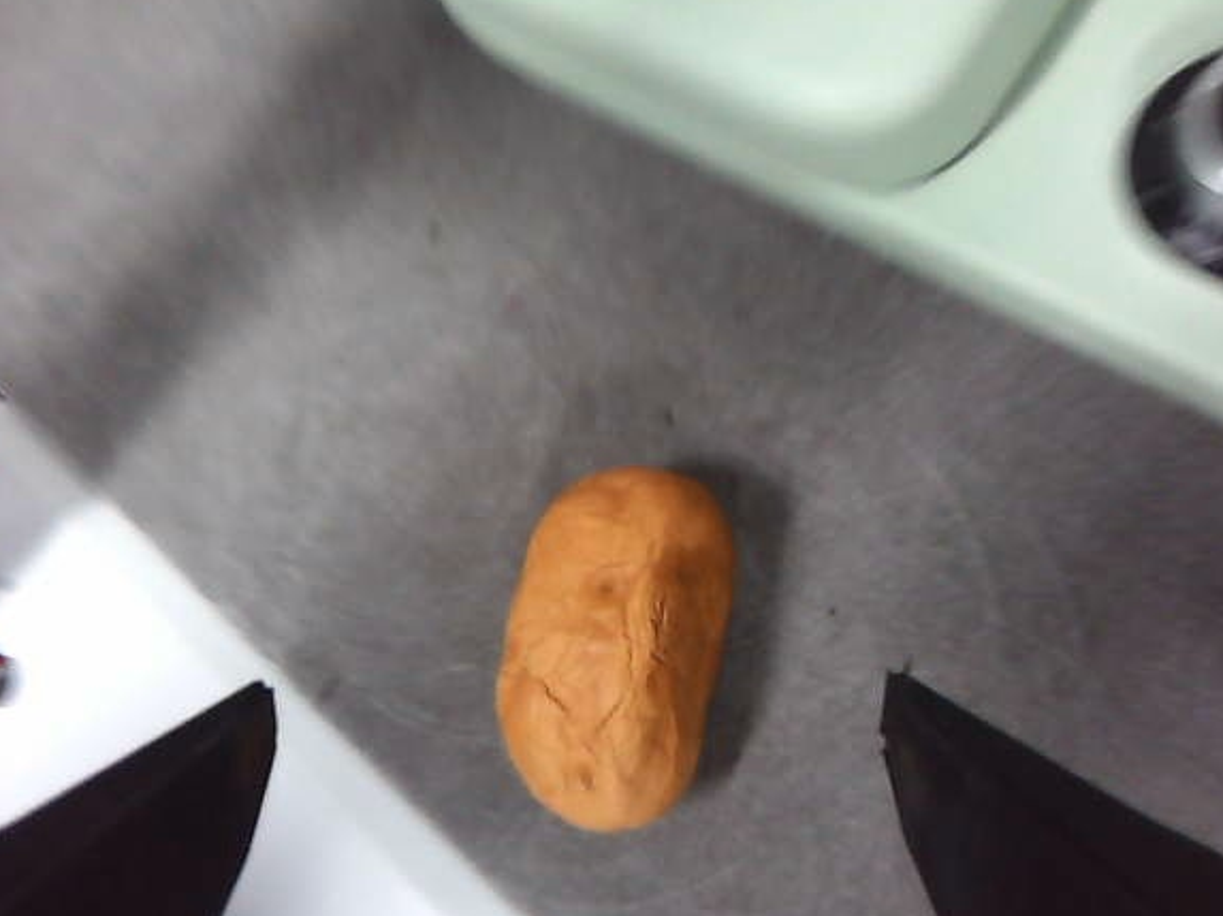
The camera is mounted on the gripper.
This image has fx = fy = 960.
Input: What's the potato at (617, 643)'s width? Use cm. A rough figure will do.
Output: Roughly 6cm.
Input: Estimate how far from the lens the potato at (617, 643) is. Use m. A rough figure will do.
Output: Depth: 0.23m.
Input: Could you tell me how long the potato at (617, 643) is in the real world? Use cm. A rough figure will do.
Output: It measures roughly 9cm.
